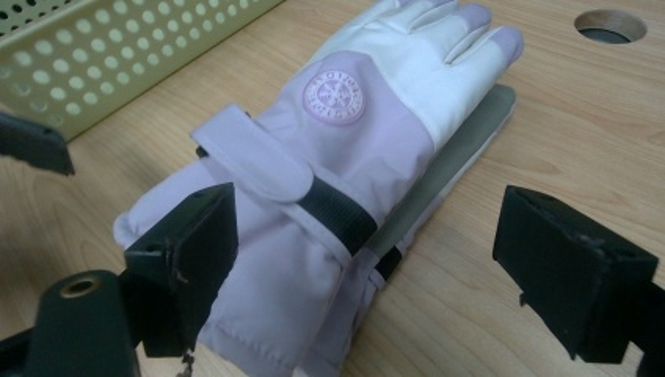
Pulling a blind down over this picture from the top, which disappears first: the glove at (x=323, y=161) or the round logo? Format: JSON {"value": "the round logo"}
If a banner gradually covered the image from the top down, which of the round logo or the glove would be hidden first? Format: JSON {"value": "the round logo"}
